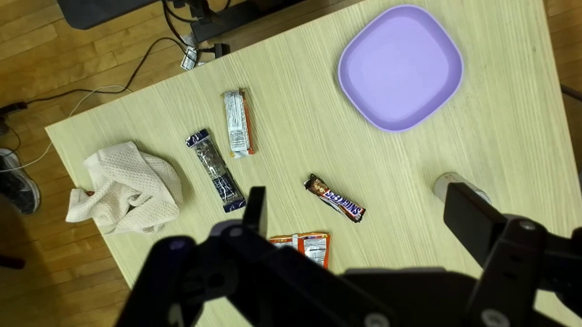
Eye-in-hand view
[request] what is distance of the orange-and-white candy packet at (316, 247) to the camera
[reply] approximately 64.2 centimetres
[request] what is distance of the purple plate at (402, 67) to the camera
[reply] approximately 57.6 centimetres
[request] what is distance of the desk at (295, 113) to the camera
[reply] approximately 60.9 centimetres
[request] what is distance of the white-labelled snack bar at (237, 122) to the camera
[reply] approximately 59.2 centimetres
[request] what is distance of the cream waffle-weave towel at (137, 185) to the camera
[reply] approximately 59.9 centimetres
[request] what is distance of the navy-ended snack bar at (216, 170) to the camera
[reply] approximately 62.4 centimetres
